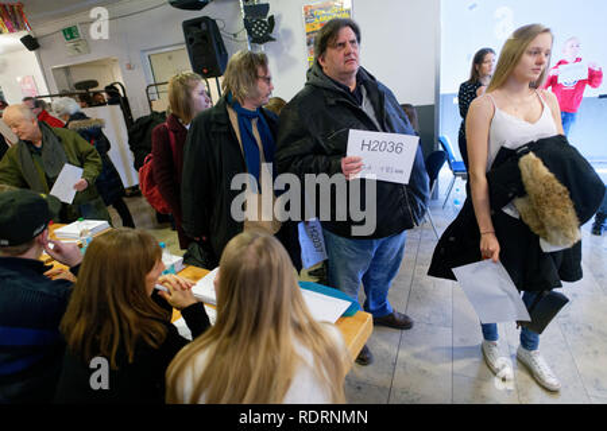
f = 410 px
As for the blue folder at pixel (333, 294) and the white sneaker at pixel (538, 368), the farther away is the white sneaker.
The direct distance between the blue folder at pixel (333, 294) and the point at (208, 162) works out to 0.93m.
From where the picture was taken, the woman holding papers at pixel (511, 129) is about 1.65m away.
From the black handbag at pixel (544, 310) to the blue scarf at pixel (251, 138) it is 1.53m.
